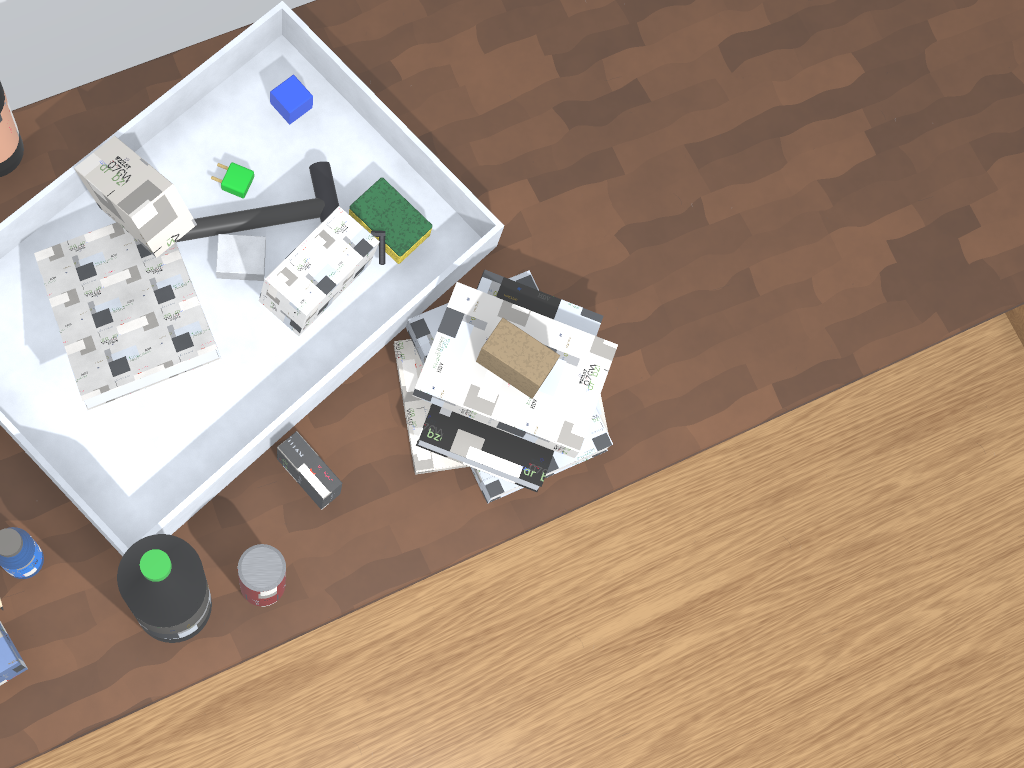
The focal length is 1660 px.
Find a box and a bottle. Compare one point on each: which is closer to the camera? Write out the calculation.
Box: at (309, 470), depth ≈ 193.4 cm
Bottle: at (165, 587), depth ≈ 167.2 cm
Depths: 167.2 < 193.4
Answer: bottle
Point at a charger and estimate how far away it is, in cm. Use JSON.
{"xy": [235, 179], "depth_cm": 206.1}
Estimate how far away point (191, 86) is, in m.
2.05
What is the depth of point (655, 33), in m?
2.22
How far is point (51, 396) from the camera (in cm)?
198.1
